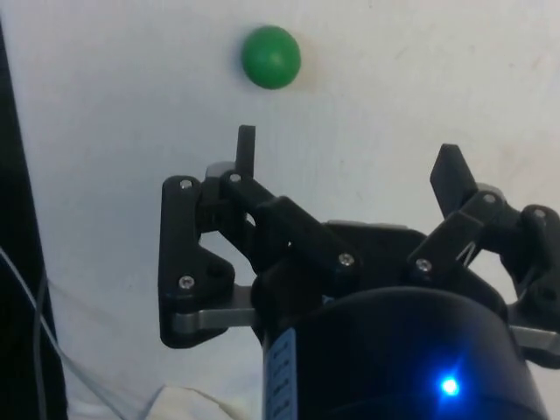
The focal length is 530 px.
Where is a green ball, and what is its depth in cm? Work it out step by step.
Location: (271, 59)
Opposite edges: (271, 26), (271, 88)
Apparent size = 88 − 26 = 62 px
Actual size ≈ 4.2 cm
Depth = focal length × actual size ÷ apparent size = 530 × 4.2 ÷ 62 = 35.9 cm
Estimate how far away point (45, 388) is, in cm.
68.1
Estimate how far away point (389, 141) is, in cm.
44.3
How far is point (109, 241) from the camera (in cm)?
53.4
